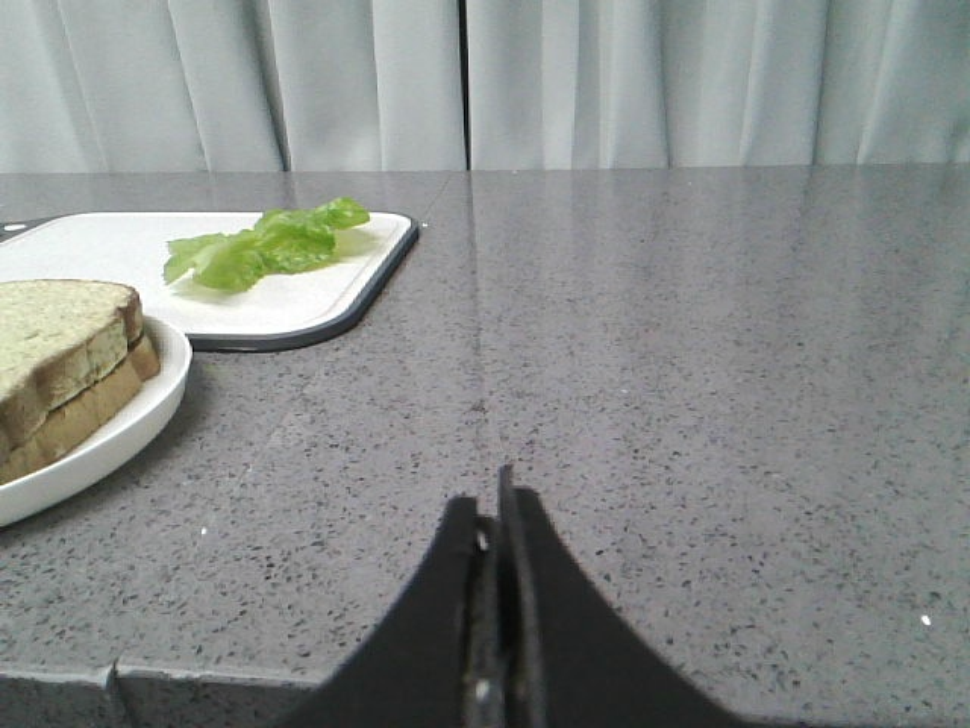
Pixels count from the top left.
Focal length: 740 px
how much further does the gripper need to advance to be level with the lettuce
37.8 centimetres

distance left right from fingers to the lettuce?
14.5 centimetres to the left

